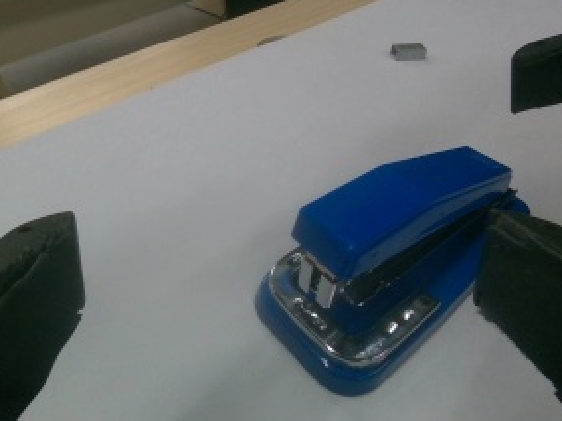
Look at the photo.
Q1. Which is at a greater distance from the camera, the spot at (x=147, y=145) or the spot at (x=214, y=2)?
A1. It would be the spot at (x=214, y=2).

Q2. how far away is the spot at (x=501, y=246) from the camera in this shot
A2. It's about 87 mm away.

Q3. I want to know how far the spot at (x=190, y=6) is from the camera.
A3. 1574 mm, roughly.

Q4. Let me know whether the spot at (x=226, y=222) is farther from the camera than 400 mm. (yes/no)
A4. No

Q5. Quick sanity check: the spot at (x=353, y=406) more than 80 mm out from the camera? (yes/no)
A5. Yes

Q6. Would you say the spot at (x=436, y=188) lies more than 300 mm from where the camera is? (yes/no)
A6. No

